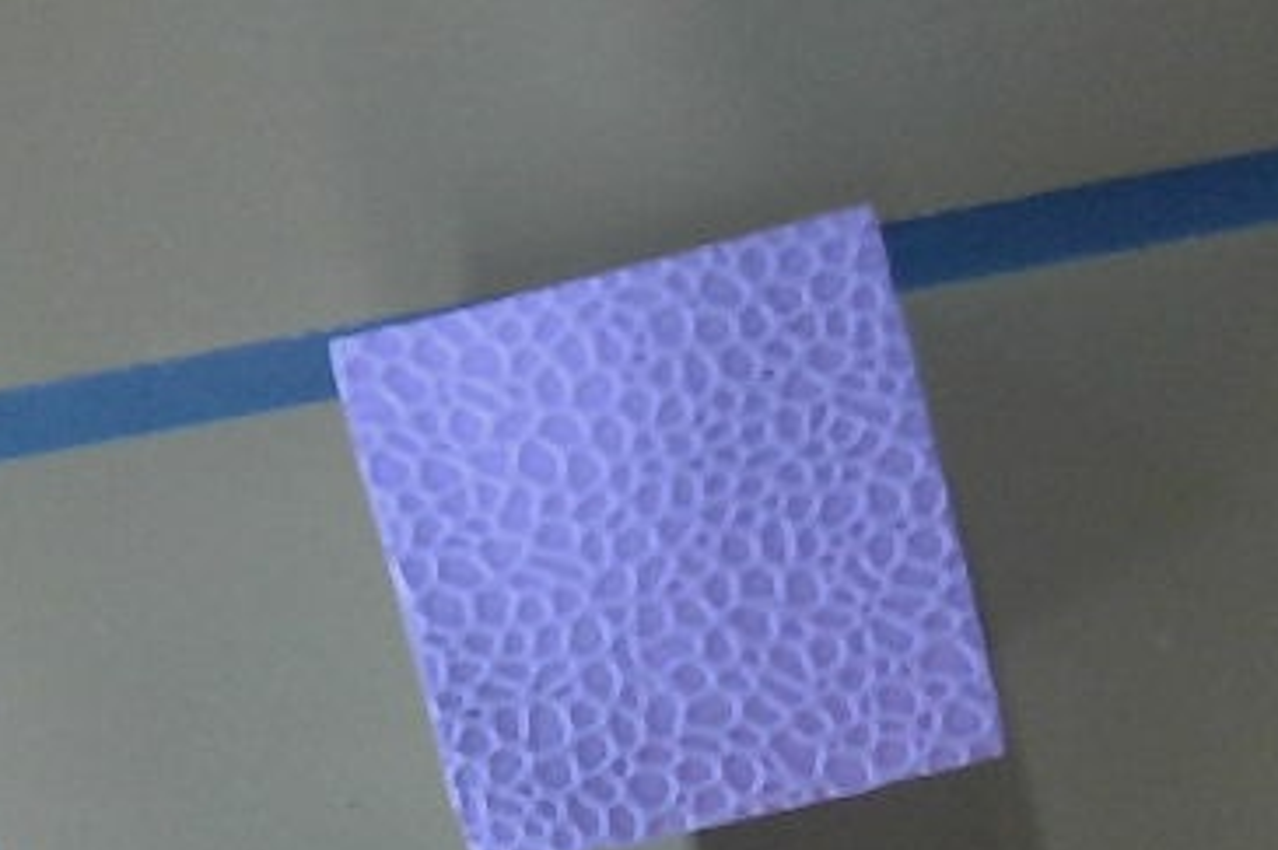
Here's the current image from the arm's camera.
Is the breadth of the purple block smaller than 0.02 m?
nope

